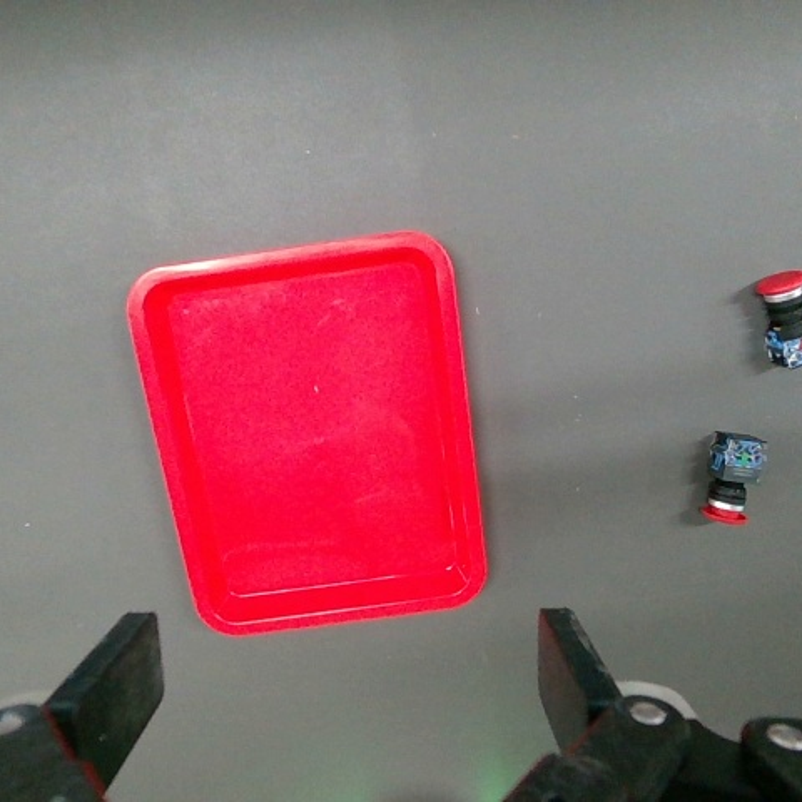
end effector lateral offset to the red tray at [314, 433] - Left 2 inches.
camera depth of the red tray - 22 inches.
